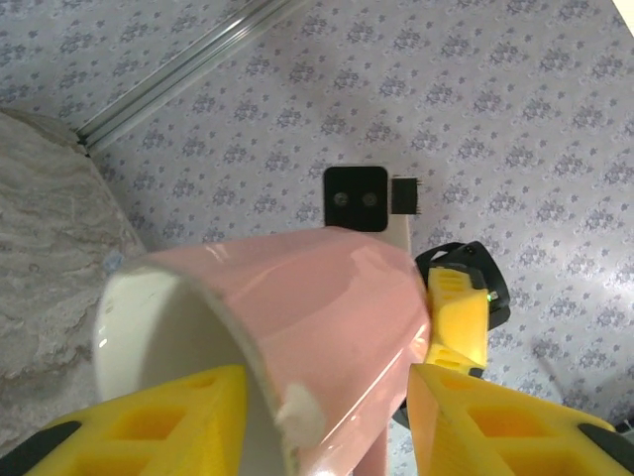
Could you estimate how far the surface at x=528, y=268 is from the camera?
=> 0.733 m
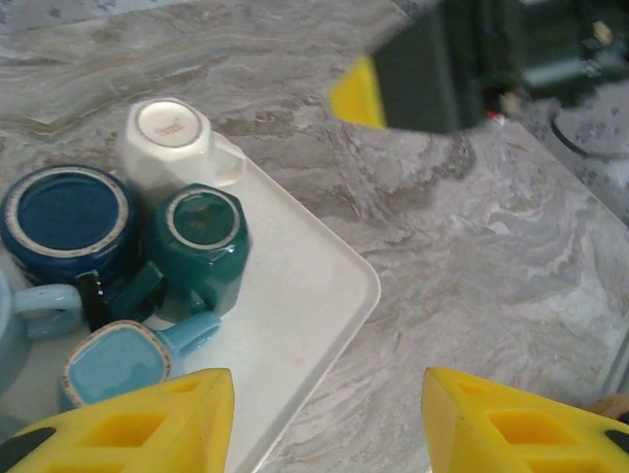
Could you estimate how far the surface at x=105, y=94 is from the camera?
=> 0.433 m
